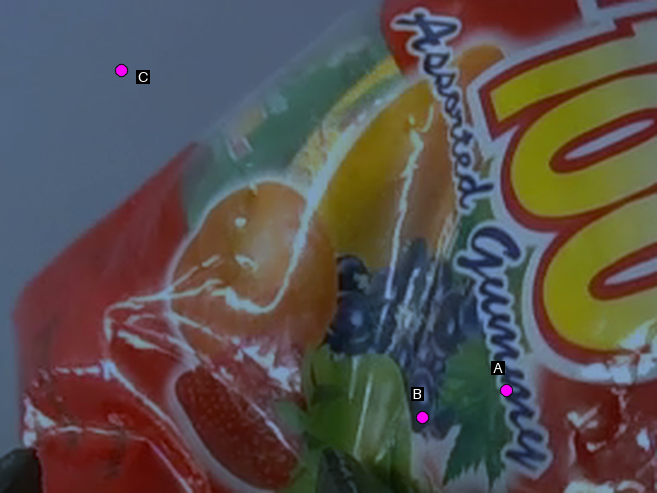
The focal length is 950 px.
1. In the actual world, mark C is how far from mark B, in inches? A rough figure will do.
10
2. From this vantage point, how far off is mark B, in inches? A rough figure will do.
5
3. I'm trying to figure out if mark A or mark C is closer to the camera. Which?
mark A
